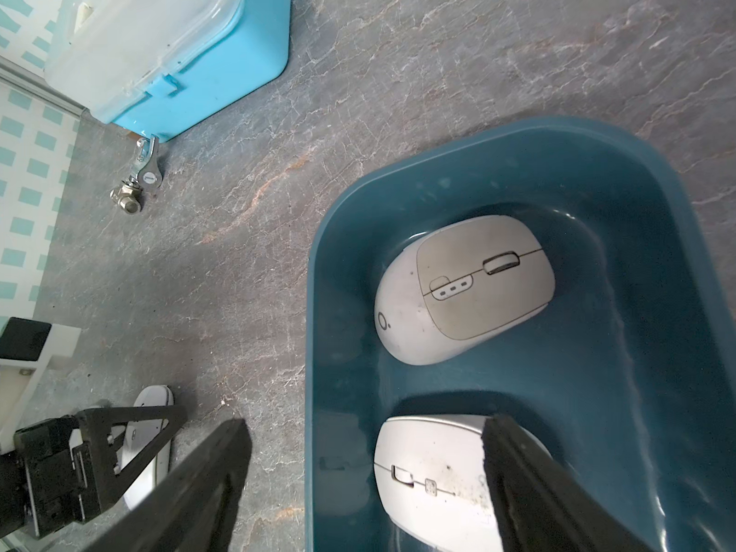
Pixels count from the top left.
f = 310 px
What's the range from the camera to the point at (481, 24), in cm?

roughly 22.8 centimetres

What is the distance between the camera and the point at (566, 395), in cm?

roughly 16.2 centimetres

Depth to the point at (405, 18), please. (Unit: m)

roughly 0.264 metres

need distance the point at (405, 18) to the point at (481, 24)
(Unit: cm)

roughly 7.2 centimetres

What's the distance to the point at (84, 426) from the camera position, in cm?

roughly 22.1 centimetres

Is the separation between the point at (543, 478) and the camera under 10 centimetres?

yes

